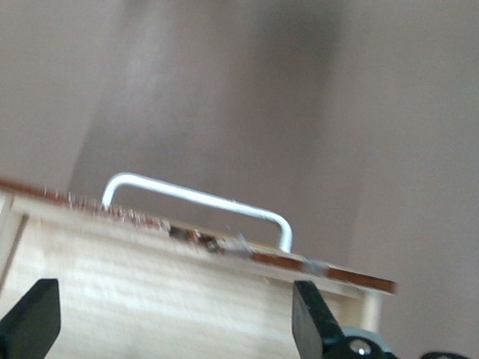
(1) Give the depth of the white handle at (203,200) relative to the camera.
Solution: About 493 mm from the camera.
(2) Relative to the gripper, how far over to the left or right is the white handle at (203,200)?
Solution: That's 13 mm to the right.
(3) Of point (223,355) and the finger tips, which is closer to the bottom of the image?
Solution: Point (223,355) is closer to the bottom edge than the finger tips.
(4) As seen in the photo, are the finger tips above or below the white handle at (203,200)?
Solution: The finger tips appear below the white handle at (203,200) in the photo.
